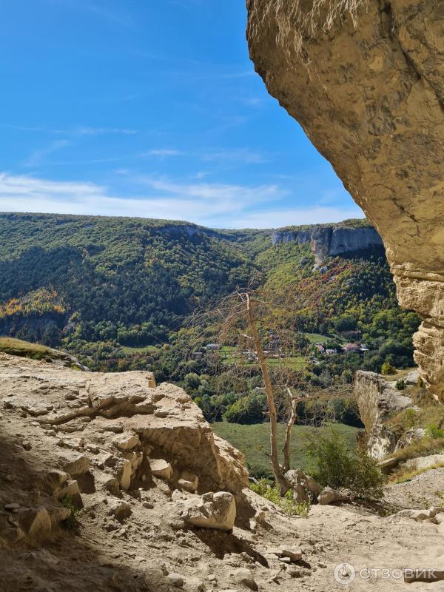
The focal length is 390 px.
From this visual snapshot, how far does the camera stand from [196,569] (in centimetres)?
366

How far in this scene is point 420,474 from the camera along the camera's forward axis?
14.0 meters

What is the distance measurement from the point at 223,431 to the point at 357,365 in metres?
19.3

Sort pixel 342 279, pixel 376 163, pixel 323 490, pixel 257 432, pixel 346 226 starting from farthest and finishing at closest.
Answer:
1. pixel 346 226
2. pixel 342 279
3. pixel 257 432
4. pixel 323 490
5. pixel 376 163

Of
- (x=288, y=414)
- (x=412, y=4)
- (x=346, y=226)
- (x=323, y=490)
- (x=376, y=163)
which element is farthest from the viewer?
(x=346, y=226)

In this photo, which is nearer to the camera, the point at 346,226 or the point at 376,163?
the point at 376,163

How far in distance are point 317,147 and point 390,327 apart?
4826 cm

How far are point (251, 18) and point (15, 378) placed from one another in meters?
6.79

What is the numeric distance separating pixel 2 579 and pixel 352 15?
5740 millimetres

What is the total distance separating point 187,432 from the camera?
568 cm

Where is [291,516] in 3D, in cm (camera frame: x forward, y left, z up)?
(676, -121, -385)

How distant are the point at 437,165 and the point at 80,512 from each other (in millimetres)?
5453

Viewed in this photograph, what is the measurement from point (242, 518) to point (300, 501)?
10.4 feet

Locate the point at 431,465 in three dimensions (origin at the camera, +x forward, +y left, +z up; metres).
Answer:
(14.99, -8.13, -6.55)

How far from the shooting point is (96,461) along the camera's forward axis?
473 cm

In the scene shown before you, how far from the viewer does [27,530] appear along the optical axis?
3.12 metres

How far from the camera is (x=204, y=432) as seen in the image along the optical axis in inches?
233

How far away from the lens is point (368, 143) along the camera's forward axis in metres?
4.91

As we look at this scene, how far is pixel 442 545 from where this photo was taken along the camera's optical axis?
535 centimetres

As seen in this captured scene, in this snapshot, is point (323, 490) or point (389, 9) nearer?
point (389, 9)

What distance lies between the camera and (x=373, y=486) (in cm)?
885

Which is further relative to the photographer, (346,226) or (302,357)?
(346,226)

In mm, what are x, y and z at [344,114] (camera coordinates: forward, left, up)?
(4934, -1561, 2316)
